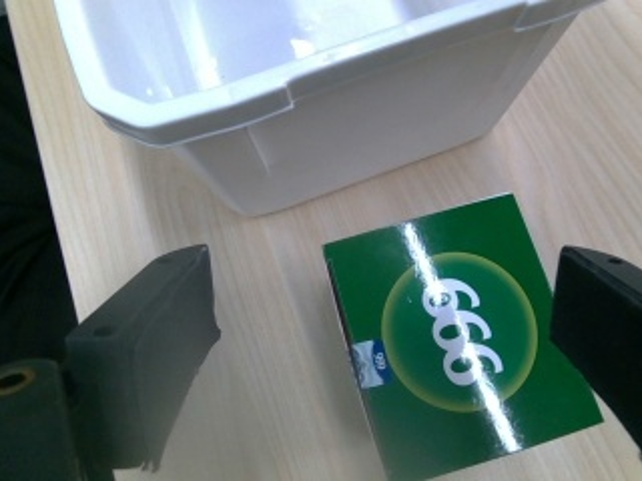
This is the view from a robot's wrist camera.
Which is more close to camera, the surface at (213,441) or the surface at (15,319)? Answer: The surface at (213,441)
The surface at (492,447): more than 30 cm from the lens or not? Reply YES or NO. Answer: NO
Report the depth difference of the surface at (89,243) with respect to the surface at (504,205). Measure in centimeters. Roughly is fine. Answer: 9 cm
